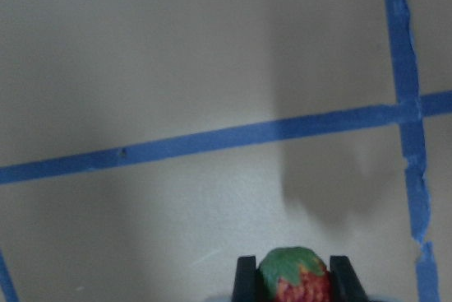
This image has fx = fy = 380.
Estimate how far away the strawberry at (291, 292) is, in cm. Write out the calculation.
Actual size ≈ 2.6 cm
Endpoints: (258, 292), (331, 292)
Apparent size = 331 - 258 = 73 px
Depth = focal length · actual size / apparent size = 380 · 2.6 / 73 = 13.5 cm
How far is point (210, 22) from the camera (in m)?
0.17
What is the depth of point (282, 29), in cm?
16.6
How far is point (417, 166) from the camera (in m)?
0.17
